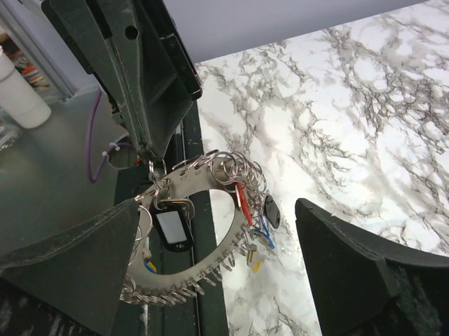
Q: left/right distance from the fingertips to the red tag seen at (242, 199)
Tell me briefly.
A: 0.7 inches to the right.
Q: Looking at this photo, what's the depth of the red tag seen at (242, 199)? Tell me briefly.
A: Estimated at 7.6 inches.
